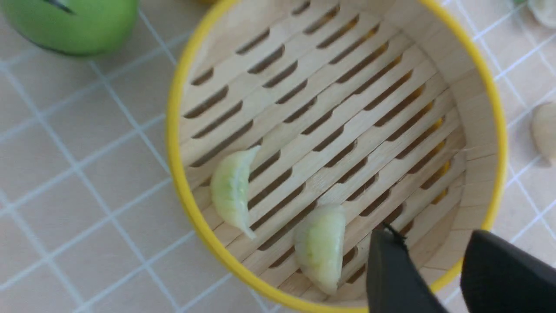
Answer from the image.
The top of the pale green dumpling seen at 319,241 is 5 cm above the table.
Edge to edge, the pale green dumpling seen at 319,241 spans 3 cm.
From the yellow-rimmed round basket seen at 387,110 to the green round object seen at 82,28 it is 19 cm.
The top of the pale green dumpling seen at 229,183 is 5 cm above the table.
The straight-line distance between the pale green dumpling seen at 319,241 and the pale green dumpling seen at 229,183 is 6 cm.
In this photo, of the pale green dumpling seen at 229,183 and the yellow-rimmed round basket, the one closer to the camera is the pale green dumpling.
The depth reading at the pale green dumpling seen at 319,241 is 23 cm.
